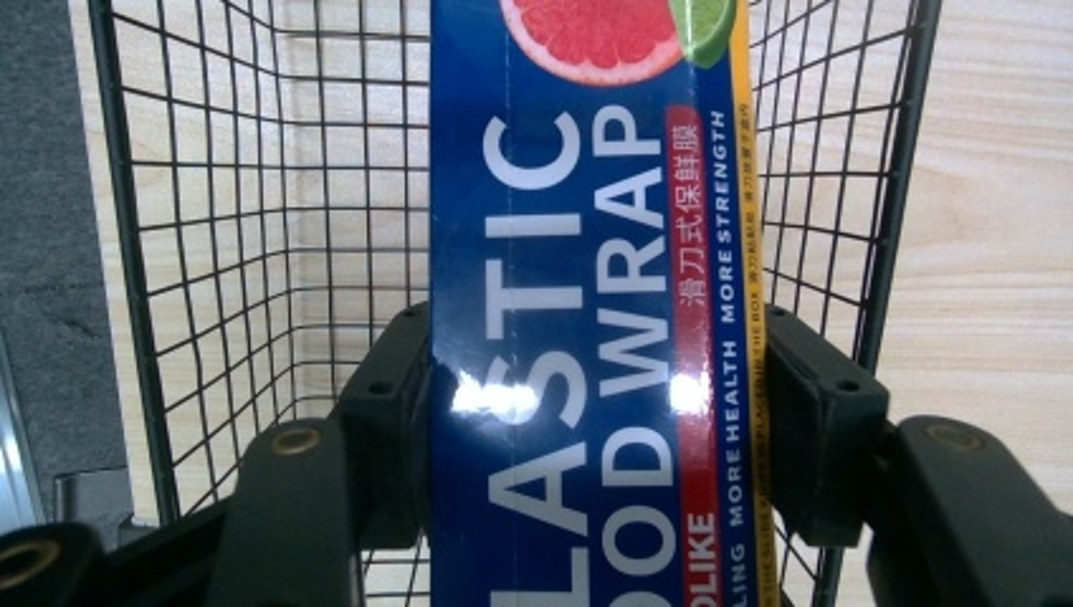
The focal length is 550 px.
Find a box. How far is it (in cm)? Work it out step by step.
Pixel: (601, 509)
Edge pixels: (431, 303), (760, 303)
Size in the image = 760 - 431 = 329 px
True size ≈ 4.4 cm
Depth = focal length · true size / size in the image = 550 · 4.4 / 329 = 7.4 cm
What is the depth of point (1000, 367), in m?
0.20
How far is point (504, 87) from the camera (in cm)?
7.3
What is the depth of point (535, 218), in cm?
7.2
